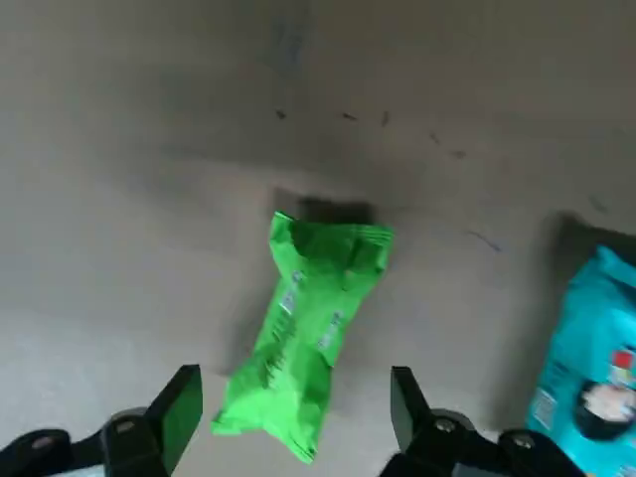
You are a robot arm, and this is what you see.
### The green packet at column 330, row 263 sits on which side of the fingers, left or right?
right

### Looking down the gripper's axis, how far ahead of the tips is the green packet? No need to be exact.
1 in

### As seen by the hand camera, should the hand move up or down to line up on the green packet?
up

